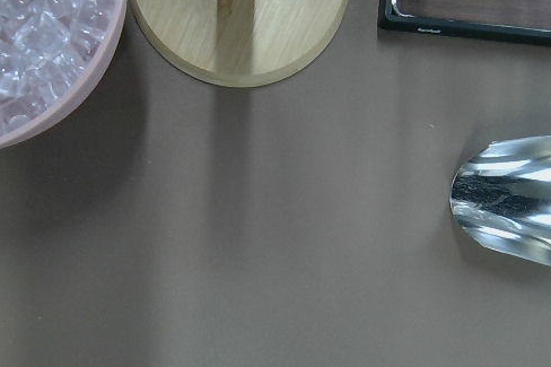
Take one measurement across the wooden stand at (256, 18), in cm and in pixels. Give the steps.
Actual size: about 13.8 cm
Edge pixels: (136, 18), (341, 18)
Apparent size = 341 - 136 = 205 px
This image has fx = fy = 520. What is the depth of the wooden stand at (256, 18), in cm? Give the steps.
Distance from the camera = focal length * actual size / apparent size = 520 * 13.8 / 205 = 35.0 cm
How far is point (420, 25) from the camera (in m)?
0.357
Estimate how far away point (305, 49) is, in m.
0.352
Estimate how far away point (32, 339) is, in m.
0.351
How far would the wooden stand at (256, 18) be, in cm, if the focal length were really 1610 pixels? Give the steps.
Distance from the camera = focal length * actual size / apparent size = 1610 * 13.8 / 205 = 108.4 cm
